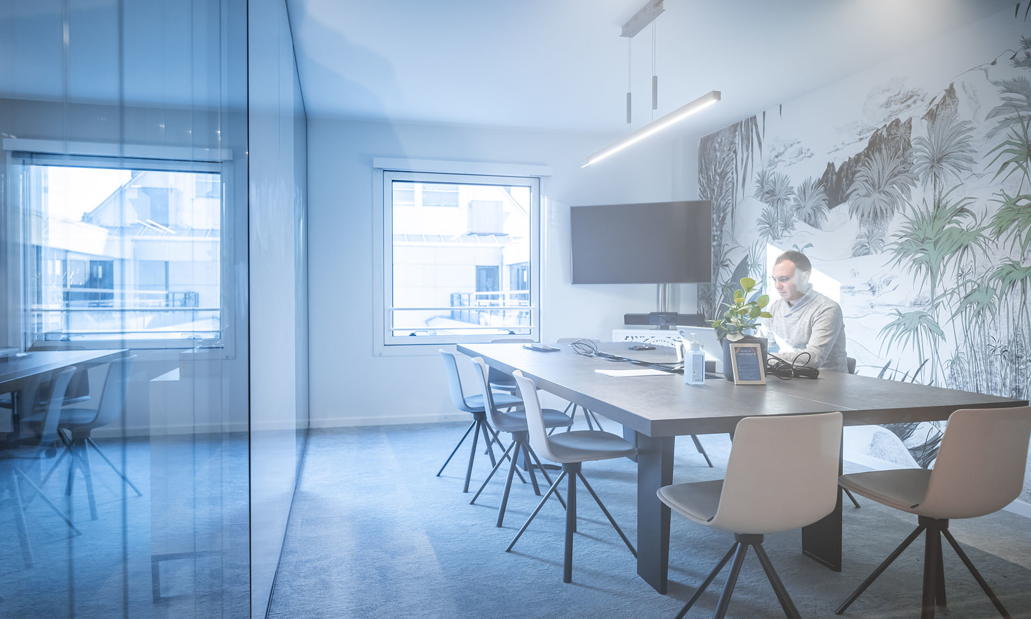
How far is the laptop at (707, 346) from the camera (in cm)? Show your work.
Edges: (706, 327), (706, 371)
Physical size ≈ 25.1 cm
Size in the image = 371 - 327 = 44 px
Focal length ≈ 620 px
Depth = focal length · physical size / size in the image = 620 · 25.1 / 44 = 353.7 cm
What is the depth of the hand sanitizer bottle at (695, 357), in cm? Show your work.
Edges: (694, 336), (694, 384)
Physical size ≈ 22.5 cm
Size in the image = 384 - 336 = 48 px
Depth = focal length · physical size / size in the image = 620 · 22.5 / 48 = 290.6 cm
